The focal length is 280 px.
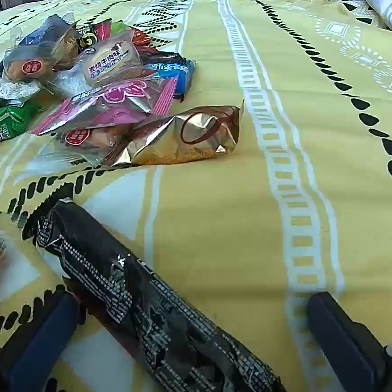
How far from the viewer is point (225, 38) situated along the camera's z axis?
0.29m

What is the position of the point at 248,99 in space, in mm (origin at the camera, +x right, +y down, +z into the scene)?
(38, -71, 191)

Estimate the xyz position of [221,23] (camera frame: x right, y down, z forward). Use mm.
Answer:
(38, -261, 353)

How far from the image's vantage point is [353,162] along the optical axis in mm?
146

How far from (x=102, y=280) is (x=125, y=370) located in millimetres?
33

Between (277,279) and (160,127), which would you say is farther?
(160,127)

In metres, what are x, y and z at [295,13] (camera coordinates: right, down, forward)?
(0.195, -0.366, 0.431)

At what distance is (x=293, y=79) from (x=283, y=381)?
0.23 meters

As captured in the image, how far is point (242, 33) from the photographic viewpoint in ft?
1.03

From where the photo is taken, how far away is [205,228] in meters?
0.12

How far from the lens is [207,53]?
0.26 metres

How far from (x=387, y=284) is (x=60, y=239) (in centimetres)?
14.1

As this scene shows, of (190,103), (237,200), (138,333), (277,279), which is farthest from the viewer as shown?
(190,103)

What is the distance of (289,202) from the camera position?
0.12 meters

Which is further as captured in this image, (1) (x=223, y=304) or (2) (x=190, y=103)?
(2) (x=190, y=103)

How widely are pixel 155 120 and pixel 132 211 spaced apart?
2.14 inches

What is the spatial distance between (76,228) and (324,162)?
132 mm

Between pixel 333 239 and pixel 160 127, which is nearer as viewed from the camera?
pixel 333 239

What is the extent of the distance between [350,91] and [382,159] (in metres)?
0.10

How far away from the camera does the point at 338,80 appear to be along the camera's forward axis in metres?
0.22

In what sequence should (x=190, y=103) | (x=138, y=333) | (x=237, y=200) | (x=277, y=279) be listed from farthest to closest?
1. (x=190, y=103)
2. (x=237, y=200)
3. (x=277, y=279)
4. (x=138, y=333)

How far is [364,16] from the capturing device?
45.8 cm

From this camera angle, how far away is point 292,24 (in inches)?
14.46
